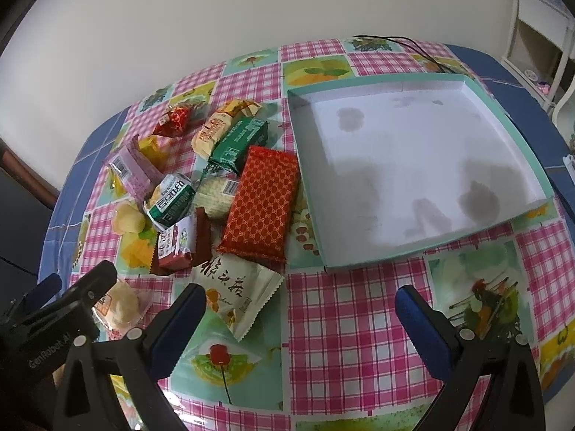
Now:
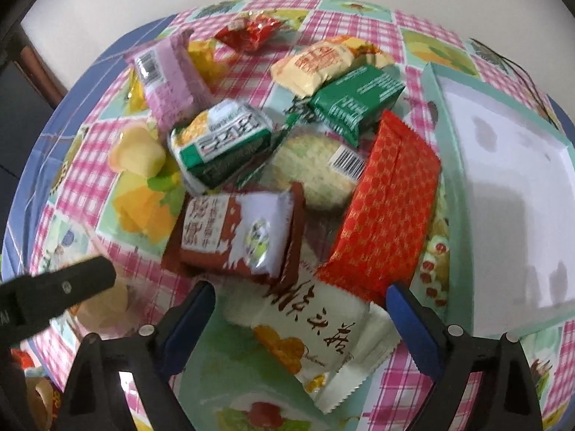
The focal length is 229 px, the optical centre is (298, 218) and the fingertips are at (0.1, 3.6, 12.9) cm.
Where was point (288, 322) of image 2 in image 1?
[208, 280]
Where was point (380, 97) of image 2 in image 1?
[247, 138]
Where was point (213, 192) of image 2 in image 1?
[169, 227]
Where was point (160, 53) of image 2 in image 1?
[124, 157]
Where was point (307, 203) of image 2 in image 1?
[210, 216]
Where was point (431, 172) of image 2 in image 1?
[288, 171]
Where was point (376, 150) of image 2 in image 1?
[243, 174]
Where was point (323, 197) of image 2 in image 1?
[218, 211]
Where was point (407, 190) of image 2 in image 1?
[267, 189]
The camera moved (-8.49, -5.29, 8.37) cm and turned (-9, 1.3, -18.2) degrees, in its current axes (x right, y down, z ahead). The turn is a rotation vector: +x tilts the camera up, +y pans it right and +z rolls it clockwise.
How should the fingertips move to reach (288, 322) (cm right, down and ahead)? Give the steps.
In image 1: (208, 280)
Lens distortion: small
Corrected for the turn = (208, 280) rotated by (9, -1.3, 18.2) degrees = (195, 212)
Disparity in y = 212 - 322 = -110 px
Pixels from centre = 212 - 218 = -6 px
Depth = (focal length * move down - pixels from centre * move ahead) / disparity = (229 * (-5.29) - (-6) * 8.37) / (-110) = (-1211.41 - (-50.22)) / (-110) = -1161.19 / (-110) = 10.6 cm
Right of the camera ~ -0.5 cm
Down from the camera ~ 5.2 cm
Offset = (right, down, depth) - fingertips = (-0.5, 5.2, 10.6) - (0.1, 3.6, 12.9) = (-0.6, 1.6, -2.3) cm
Is that point where the fingertips would close? maybe
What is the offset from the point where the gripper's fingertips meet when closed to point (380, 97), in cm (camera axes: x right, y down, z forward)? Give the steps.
In image 1: (247, 138)
Lens distortion: too large to triangulate
Depth ~ 14.2 cm
Right of the camera ~ 6.0 cm
Down from the camera ~ -8.8 cm
Offset = (right, down, depth) - fingertips = (6.0, -8.8, 14.2) - (0.1, 3.6, 12.9) = (5.9, -12.4, 1.3) cm
Is that point where the fingertips would close? no
